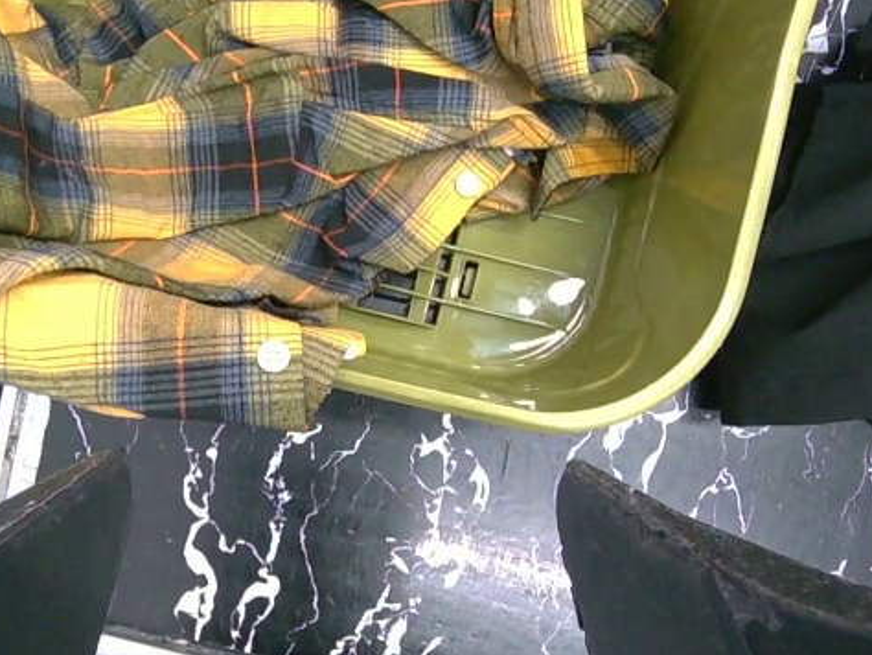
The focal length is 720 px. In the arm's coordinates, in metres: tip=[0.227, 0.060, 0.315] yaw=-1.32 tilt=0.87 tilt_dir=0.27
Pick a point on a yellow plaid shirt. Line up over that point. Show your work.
Yellow plaid shirt: at (142, 164)
Spot straight below the gripper: (360, 400)
Error right in the picture ≈ -0.118 m
Error up in the picture ≈ 0.130 m
Picture right, in the arm's axes = (cos(yaw), sin(yaw)) = (cos(-1.32), sin(-1.32)) = (0.248, -0.969)
Picture up, in the arm's axes = (-sin(yaw), cos(yaw)) = (0.969, 0.248)
Move = error right × picture right + error up × picture up = -0.118 × (0.248, -0.969) + 0.130 × (0.969, 0.248) = (0.097, 0.147) m
Target = tip + move = (0.227, 0.060) + (0.097, 0.147) = (0.324, 0.207) m
Distance to move = √(0.097² + 0.147²) = 0.176 m
Lined up before the move (within 0.02 m)? 0.176 ≥ 0.02, so no
